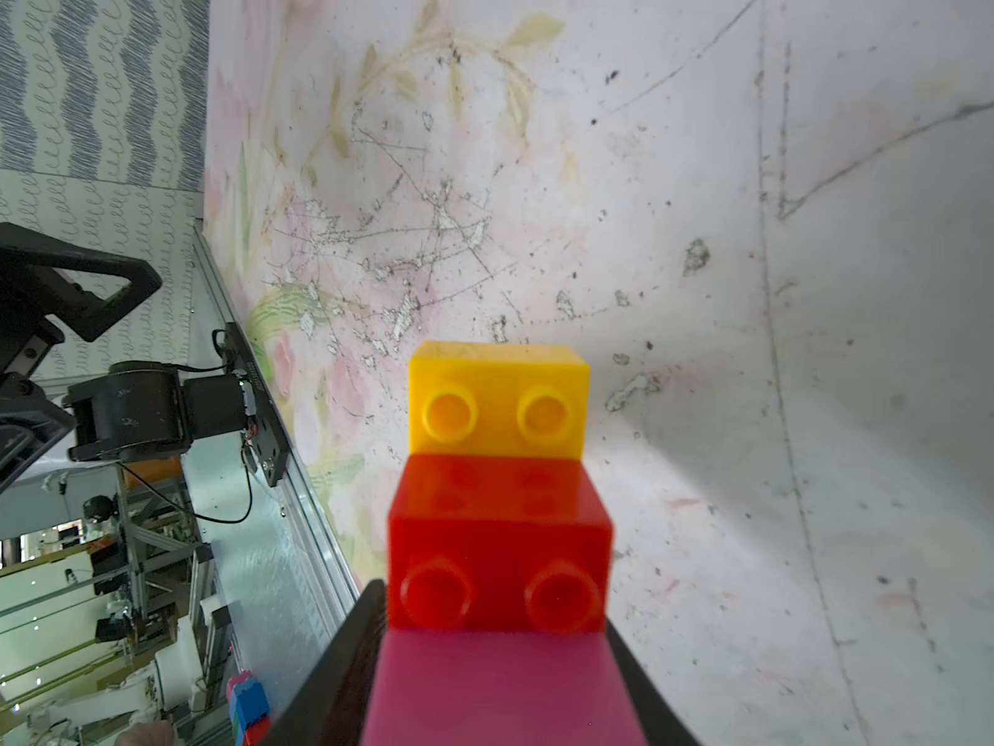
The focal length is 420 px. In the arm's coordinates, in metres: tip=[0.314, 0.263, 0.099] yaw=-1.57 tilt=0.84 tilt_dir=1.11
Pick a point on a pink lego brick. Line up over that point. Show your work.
Pink lego brick: at (553, 705)
Going straight down, the gripper lands at: (634, 490)
Offset right in the image ≈ 0.036 m (measured in the arm's xy plane; from this camera angle, the point appears left of the landing spot)
Offset up in the image ≈ 0.016 m (measured in the arm's xy plane; from this camera angle, the point appears below the landing spot)
Image right, in the arm's axes = (cos(yaw), sin(yaw)) = (cos(-1.57), sin(-1.57)) = (0.001, -1.000)
Image up, in the arm's axes = (-sin(yaw), cos(yaw)) = (1.000, 0.001)
Move = offset right × image right + offset up × image up = 0.036 × (0.001, -1.000) + 0.016 × (1.000, 0.001) = (0.016, -0.036) m
New position = tip + move = (0.314, 0.263) + (0.016, -0.036) = (0.330, 0.227) m
Distance to move = √(0.016² + (-0.036)²) = 0.039 m
Lined up already (within 0.02 m)? 0.039 ≥ 0.02, so no
